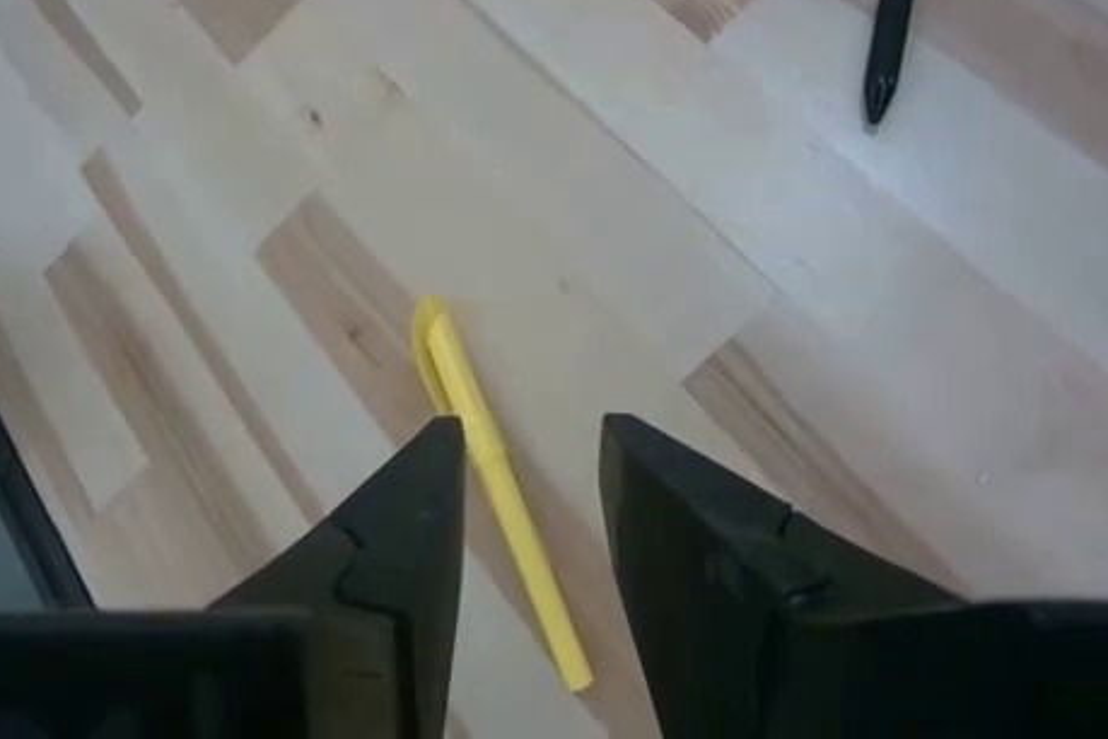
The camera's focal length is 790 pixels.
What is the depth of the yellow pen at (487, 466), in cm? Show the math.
True size ≈ 13.9 cm
Edges: (417, 302), (584, 690)
Size in pixels = √((584 − 417)² + (690 − 302)²) = 422 px
Distance from the camera = focal length × true size / size in pixels = 790 × 13.9 / 422 = 26.0 cm
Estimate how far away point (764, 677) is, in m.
0.061
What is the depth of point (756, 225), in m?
0.254
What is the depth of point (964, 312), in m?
0.228
